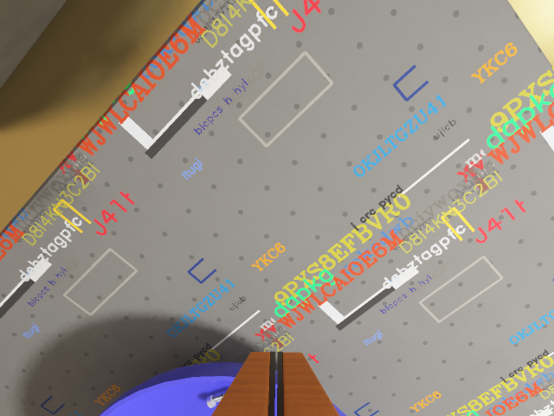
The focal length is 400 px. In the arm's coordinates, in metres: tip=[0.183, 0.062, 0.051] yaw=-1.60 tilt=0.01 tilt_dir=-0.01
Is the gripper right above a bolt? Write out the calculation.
Bolt: pixel (214, 399)
Going straight down, the gripper lands at: (277, 228)
Offset right in the image ~ -0.040 m
Offset up in the image ~ -0.121 m
Image right, in the arm's axes = (cos(yaw), sin(yaw)) = (cos(-1.60), sin(-1.60)) = (-0.029, -1.000)
Image up, in the arm's axes = (-sin(yaw), cos(yaw)) = (1.000, -0.029)
Move = offset right * image right + offset up * image up = -0.040 * (-0.029, -1.000) + (-0.121) * (1.000, -0.029) = (-0.120, 0.044) m
New position = tip + move = (0.183, 0.062) + (-0.120, 0.044) = (0.063, 0.106) m
Length of the move = sqrt((-0.120)**2 + 0.044**2) = 0.128 m
Lined up (within 0.02 m)? 0.128 >= 0.02, so no
